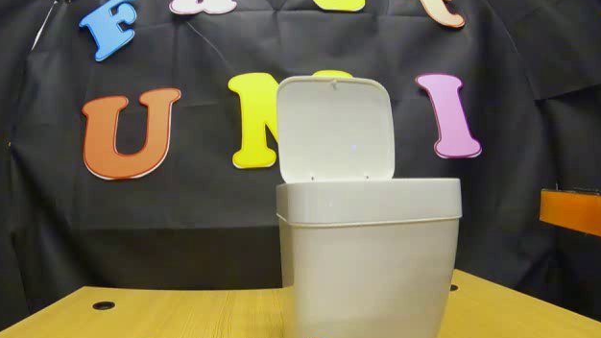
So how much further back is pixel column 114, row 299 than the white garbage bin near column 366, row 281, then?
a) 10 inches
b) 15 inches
a

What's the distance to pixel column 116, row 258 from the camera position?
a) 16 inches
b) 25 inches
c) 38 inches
b

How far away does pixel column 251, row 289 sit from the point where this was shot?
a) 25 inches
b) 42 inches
a

